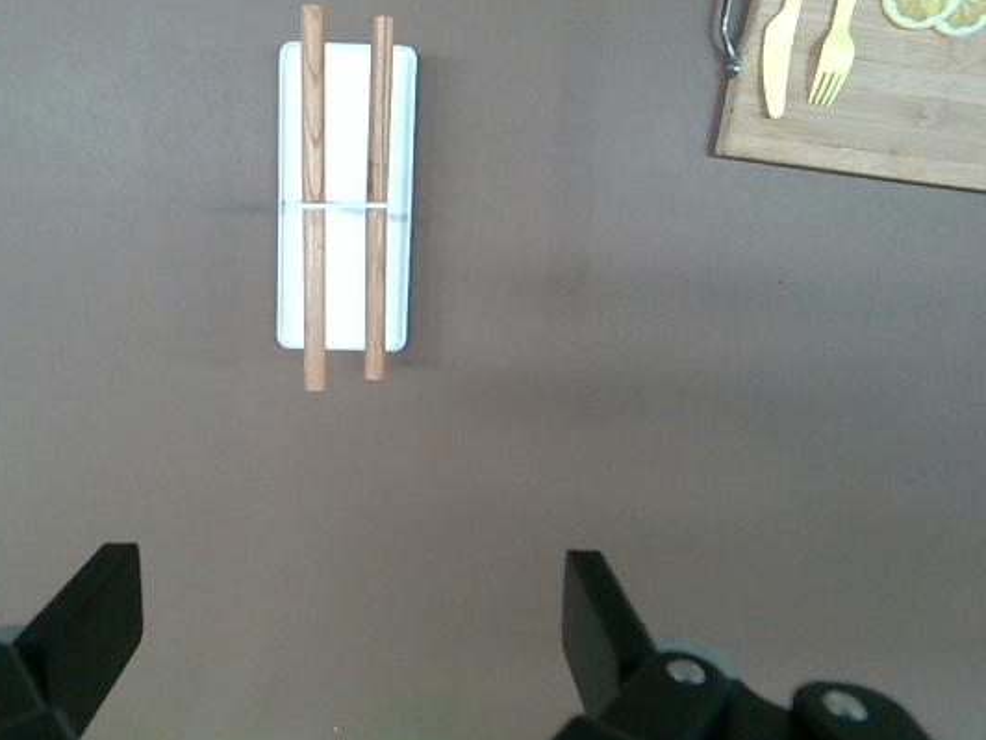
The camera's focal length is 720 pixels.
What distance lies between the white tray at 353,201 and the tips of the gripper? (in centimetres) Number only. 38.3
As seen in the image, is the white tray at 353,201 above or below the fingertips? above
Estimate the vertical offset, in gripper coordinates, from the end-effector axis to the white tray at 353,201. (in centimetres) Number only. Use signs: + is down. -11.6
